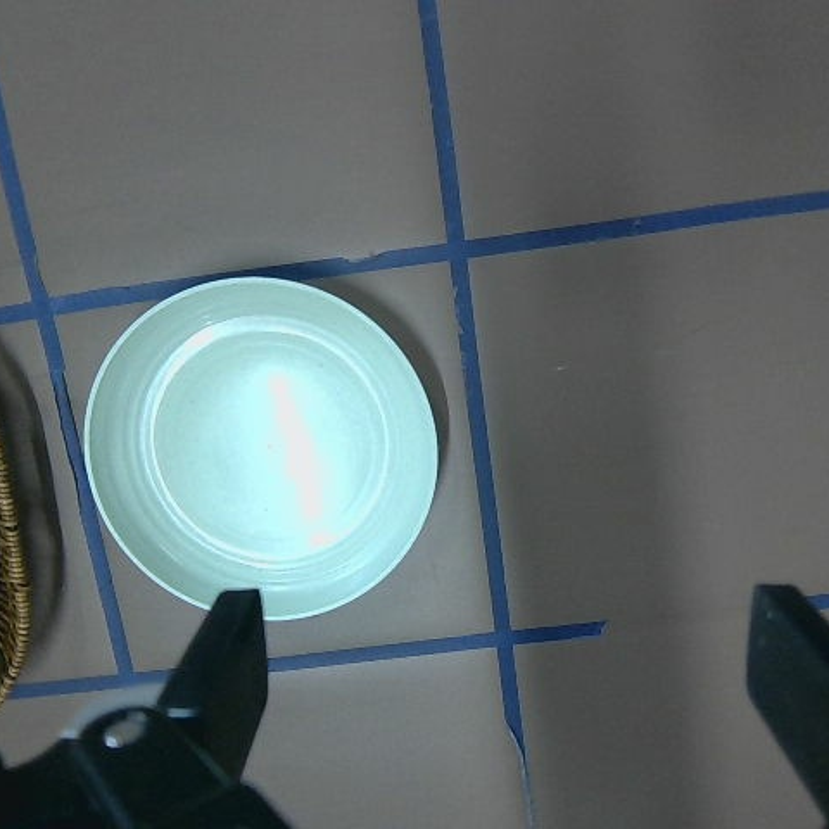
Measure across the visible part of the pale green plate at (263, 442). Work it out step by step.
True span ~ 19.9 cm
Edges: (85, 415), (436, 480)
Span in pixels = sqrt((436 - 85)**2 + (480 - 415)**2) = 357 px
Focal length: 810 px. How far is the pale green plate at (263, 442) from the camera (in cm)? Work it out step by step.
Distance from the camera = focal length * true span / span in pixels = 810 * 19.9 / 357 = 45.2 cm
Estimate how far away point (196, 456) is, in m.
0.47
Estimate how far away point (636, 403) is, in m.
0.47
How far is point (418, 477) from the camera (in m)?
0.46
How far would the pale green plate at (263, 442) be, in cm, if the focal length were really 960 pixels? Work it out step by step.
Distance from the camera = focal length * true span / span in pixels = 960 * 19.9 / 357 = 53.5 cm
